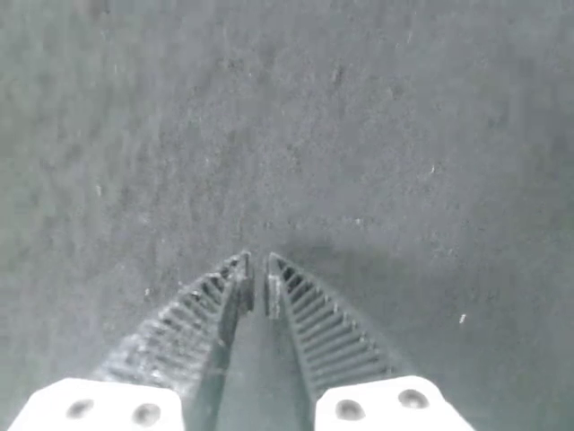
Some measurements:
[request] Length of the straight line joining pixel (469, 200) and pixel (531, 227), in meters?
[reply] 0.022 meters
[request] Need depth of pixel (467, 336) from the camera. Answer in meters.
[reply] 0.132 meters
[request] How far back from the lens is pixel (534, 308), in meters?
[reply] 0.133 meters
